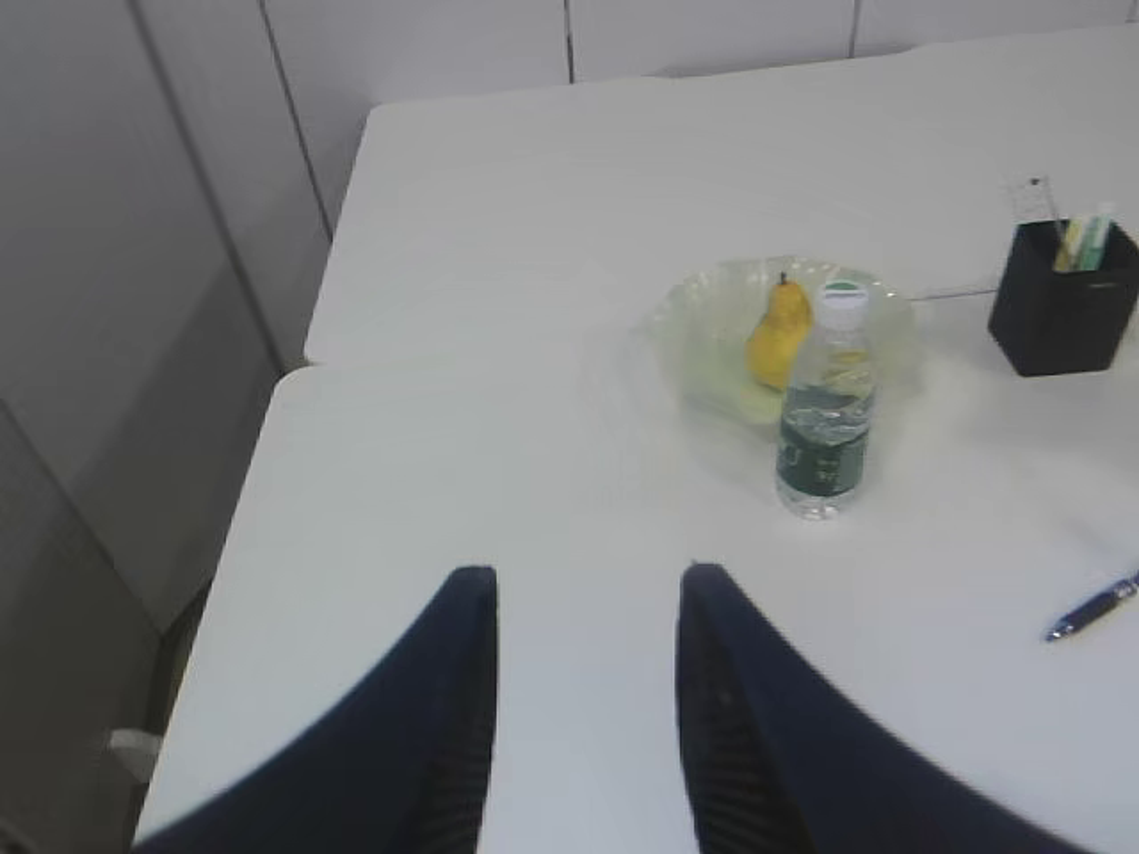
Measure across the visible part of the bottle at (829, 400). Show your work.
Real span ≈ 5.4 cm
Edges: (787, 393), (871, 407)
Apparent span = √((871 - 787)² + (407 - 393)²) = 85 px
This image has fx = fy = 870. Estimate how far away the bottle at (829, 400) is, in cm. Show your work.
Depth = focal length · real span / apparent span = 870 · 5.4 / 85 = 55.3 cm
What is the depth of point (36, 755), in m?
1.07
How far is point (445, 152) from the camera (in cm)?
115.6
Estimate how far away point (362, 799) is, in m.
0.07
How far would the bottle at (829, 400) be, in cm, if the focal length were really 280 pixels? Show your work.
Depth = focal length · real span / apparent span = 280 · 5.4 / 85 = 17.8 cm
